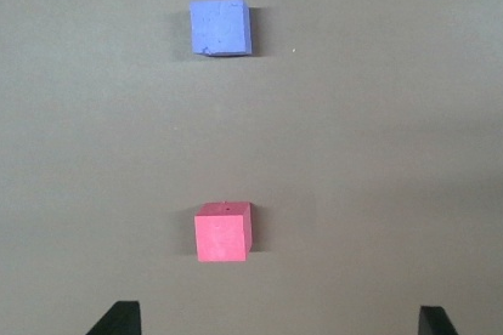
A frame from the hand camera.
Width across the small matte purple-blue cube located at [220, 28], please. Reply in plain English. To fit around the small matte purple-blue cube located at [220, 28], the fingers should spread 6.7 cm.
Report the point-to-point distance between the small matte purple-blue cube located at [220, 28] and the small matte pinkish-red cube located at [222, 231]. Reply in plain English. From the small matte purple-blue cube located at [220, 28] to the small matte pinkish-red cube located at [222, 231] it is 24.0 cm.
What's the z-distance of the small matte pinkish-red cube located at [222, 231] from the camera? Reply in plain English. The estimated depth of the small matte pinkish-red cube located at [222, 231] from the camera is 57.5 cm.
